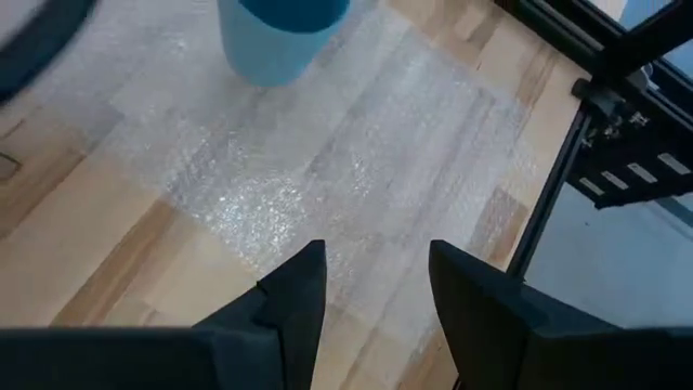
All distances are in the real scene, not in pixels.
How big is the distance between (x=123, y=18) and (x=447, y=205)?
1.194ft

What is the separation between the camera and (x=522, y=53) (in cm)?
43.3

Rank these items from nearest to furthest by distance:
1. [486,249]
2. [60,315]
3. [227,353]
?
1. [227,353]
2. [60,315]
3. [486,249]

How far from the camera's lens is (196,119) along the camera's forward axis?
1.064 ft

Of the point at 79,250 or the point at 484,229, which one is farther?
the point at 484,229

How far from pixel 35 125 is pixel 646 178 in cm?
73.2

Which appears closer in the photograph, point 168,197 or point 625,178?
point 168,197

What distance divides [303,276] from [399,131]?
310 millimetres

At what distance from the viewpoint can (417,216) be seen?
0.35 meters

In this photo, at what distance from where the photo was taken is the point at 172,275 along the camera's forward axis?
0.955 ft

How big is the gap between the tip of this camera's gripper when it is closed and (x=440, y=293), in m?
0.02

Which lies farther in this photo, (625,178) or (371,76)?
(625,178)

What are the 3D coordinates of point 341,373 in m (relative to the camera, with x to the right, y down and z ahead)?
(-0.007, 0.152, 0.304)

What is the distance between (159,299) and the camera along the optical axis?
11.22 inches

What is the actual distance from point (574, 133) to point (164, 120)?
45.5 centimetres

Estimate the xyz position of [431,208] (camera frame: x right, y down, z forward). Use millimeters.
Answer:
(84, 10, 358)

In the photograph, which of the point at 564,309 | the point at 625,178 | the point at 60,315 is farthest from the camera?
the point at 625,178

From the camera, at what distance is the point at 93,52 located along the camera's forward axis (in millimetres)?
317

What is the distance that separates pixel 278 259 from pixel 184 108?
16.5 cm

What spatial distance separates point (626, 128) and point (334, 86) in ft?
1.36

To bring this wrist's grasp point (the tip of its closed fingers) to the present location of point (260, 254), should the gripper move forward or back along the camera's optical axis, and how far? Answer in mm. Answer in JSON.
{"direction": "forward", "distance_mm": 201}

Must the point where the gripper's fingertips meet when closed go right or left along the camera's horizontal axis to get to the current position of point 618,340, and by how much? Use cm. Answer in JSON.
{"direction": "right", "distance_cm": 2.2}

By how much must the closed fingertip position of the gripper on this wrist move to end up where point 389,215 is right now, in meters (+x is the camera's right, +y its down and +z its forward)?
(0.029, -0.003, 0.236)

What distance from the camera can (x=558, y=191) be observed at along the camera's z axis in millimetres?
398

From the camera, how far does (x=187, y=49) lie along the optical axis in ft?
1.11

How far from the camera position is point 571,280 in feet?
4.23

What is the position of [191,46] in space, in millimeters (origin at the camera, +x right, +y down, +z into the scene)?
(-154, -148, 339)
